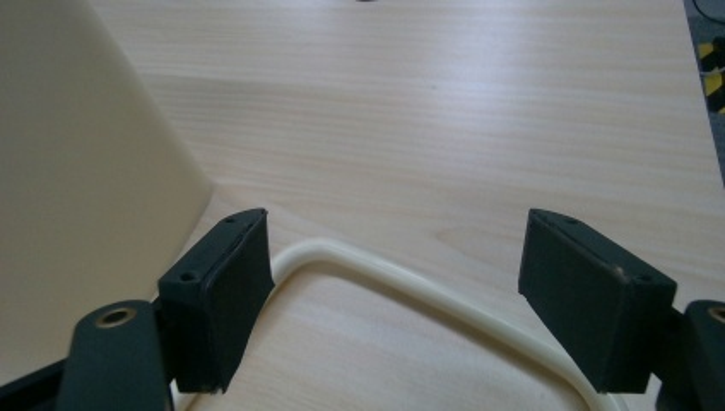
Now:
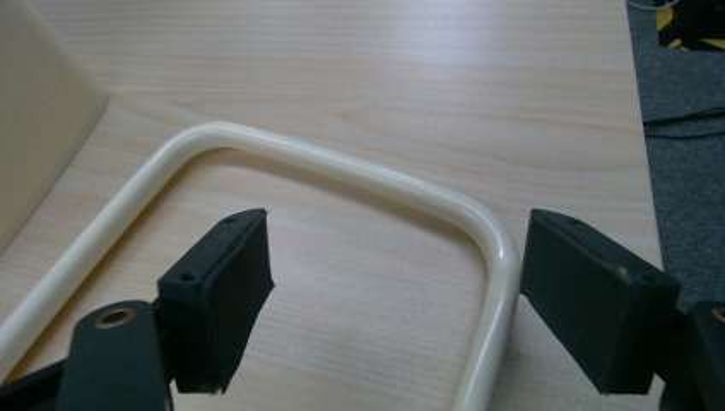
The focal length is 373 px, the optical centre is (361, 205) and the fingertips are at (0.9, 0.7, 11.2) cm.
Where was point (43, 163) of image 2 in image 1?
[160, 256]
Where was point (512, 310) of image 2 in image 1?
out of view
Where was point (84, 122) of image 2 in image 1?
[194, 214]
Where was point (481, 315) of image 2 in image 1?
out of view
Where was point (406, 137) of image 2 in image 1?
[499, 266]
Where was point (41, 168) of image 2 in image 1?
[158, 260]
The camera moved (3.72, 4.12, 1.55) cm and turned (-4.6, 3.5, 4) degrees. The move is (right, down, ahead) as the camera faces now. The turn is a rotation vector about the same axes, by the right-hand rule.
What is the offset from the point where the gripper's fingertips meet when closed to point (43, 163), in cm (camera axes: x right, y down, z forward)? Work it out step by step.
Same point in image 1: (160, 256)
Lens distortion: small
Corrected for the turn = (160, 256) rotated by (4.6, -3.5, -4) degrees = (135, 242)
Shift in x = 135 - 43 = 92 px
Pixels from centre = 135 - 361 = -226 px
Depth = (focal length * move right - pixels from centre * move ahead) / shift = (373 * 3.72 - (-226) * 1.55) / 92 = (1387.56 - (-350.3)) / 92 = 1737.86 / 92 = 18.9 cm
Right of the camera ≈ -16.3 cm
Down from the camera ≈ -2.1 cm
From the fingertips = (right, down, depth) - fingertips = (-16.3, -2.1, 18.9) - (0.9, 0.7, 11.2) = (-17.2, -2.8, 7.7) cm
Is that point where the fingertips would close? no
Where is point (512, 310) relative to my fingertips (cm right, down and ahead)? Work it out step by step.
Same point in image 1: out of view, so can't triangulate
Depth ≈ 12.1 cm
Right of the camera = (x - centre x) * depth / focal length = (512 - 361) * 12.1 / 373 = 4.9 cm
Down from the camera = (y - centre y) * depth / focal length = (310 - 205) * 12.1 / 373 = 3.4 cm
From the fingertips = (right, down, depth) - fingertips = (4.9, 3.4, 12.1) - (0.9, 0.7, 11.2) = (4.0, 2.7, 0.9) cm
Is that point where the fingertips would close? no
